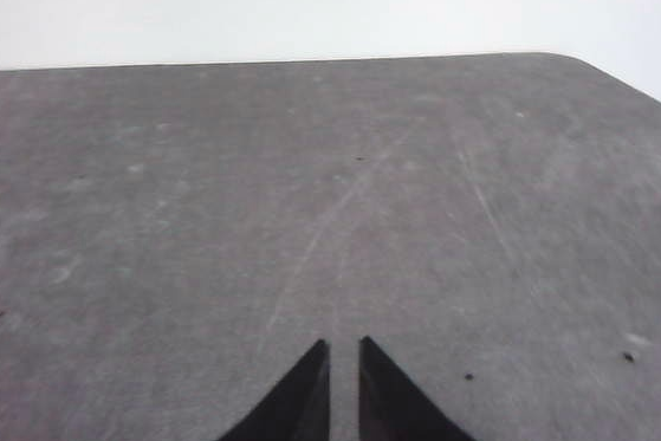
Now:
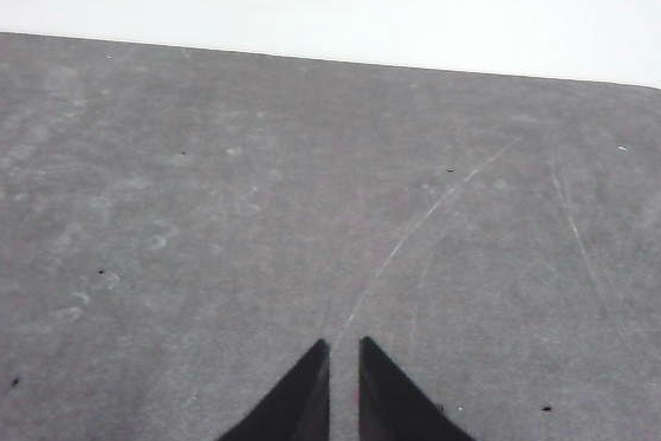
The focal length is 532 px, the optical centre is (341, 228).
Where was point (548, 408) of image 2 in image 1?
[470, 376]
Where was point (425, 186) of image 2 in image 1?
[336, 177]
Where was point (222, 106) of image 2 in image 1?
[121, 123]
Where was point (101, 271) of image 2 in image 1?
[0, 313]
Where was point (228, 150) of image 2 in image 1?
[130, 168]
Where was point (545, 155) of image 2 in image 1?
[450, 131]
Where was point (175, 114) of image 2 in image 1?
[69, 137]
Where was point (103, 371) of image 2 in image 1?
[12, 420]
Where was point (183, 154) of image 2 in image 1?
[82, 178]
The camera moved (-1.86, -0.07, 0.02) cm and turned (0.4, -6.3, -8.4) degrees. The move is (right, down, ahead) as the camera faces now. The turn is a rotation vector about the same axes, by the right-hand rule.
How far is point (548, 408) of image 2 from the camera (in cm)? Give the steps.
Same point in image 1: (470, 376)
Lens distortion: small
With the camera's turn undone = (470, 376) rotated by (-0.4, 6.3, 8.4) degrees = (510, 407)
Parallax in x = 510 − 548 = -38 px
Pixels from centre = 510 − 341 = 169 px
Depth = (focal length × move right − pixels from centre × move ahead) ÷ parallax = (532 × (-1.86) − 169 × 0.02) ÷ (-38) = (-989.52 − 3.38) ÷ (-38) = -992.9 ÷ (-38) = 26.1 cm
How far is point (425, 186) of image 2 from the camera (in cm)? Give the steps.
Same point in image 1: (336, 177)
Lens distortion: small
With the camera's turn undone = (336, 177) rotated by (-0.4, 6.3, 8.4) degrees = (402, 185)
Parallax in x = 402 − 425 = -23 px
Pixels from centre = 402 − 341 = 61 px
Depth = (focal length × move right − pixels from centre × move ahead) ÷ parallax = (532 × (-1.86) − 61 × 0.02) ÷ (-23) = (-989.52 − 1.22) ÷ (-23) = -990.74 ÷ (-23) = 43.1 cm
